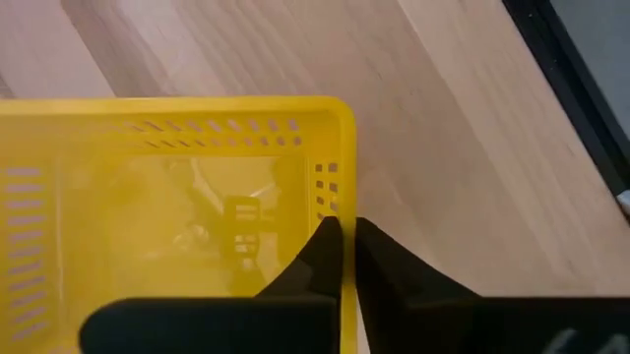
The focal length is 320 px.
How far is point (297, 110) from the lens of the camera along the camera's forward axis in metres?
0.094

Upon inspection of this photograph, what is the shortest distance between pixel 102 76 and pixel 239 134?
0.272 ft

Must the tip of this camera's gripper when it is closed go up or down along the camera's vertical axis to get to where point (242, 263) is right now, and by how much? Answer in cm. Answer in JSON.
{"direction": "down", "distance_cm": 2.1}

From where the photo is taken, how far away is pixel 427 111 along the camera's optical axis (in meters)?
0.150

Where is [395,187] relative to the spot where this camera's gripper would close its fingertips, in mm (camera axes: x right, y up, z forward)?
(26, 16, 41)

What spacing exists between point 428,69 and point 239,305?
0.476 ft

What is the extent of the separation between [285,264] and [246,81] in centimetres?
8.9

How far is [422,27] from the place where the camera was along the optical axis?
14.9 centimetres

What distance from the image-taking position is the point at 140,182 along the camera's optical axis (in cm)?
15.3

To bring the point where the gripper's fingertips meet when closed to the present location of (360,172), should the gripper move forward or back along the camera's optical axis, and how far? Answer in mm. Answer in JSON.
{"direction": "forward", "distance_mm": 41}

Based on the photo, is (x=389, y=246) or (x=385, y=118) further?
(x=385, y=118)

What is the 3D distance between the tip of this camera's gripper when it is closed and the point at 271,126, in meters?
0.046

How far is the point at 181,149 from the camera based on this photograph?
0.488ft

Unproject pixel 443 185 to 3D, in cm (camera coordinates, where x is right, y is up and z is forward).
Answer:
(5.9, -0.2, 15.0)

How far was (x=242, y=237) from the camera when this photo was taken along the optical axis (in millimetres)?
154

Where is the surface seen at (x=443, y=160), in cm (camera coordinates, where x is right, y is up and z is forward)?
(5.9, 0.9, 15.0)

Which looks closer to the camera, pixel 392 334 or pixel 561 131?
pixel 392 334

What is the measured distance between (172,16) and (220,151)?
0.068 metres

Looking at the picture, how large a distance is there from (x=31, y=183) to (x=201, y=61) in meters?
0.094

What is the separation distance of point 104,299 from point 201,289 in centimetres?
4.8

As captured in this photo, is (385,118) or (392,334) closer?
(392,334)

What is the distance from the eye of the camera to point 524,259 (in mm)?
151

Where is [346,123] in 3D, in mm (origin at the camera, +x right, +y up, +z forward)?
(9, 17, 94)

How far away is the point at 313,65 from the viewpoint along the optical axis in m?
0.149

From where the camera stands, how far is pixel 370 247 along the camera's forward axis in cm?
8.2
